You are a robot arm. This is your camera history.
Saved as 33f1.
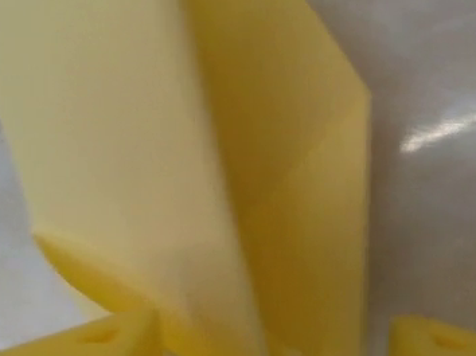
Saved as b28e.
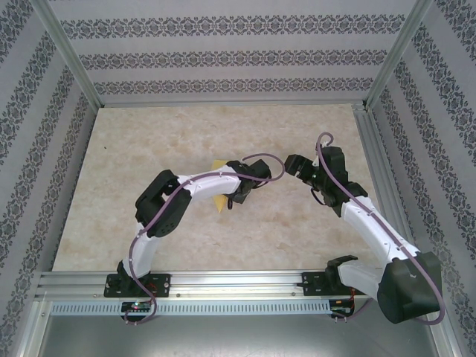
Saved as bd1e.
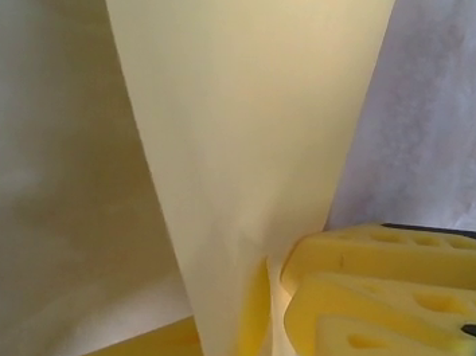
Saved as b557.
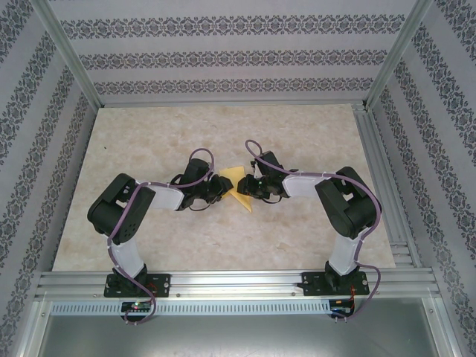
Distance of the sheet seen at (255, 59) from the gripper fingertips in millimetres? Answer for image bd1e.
I estimate 52 mm.
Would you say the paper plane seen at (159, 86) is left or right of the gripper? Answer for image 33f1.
Left, judging by the image.
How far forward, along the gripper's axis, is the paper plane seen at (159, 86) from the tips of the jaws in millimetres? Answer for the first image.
That'd be 30 mm.
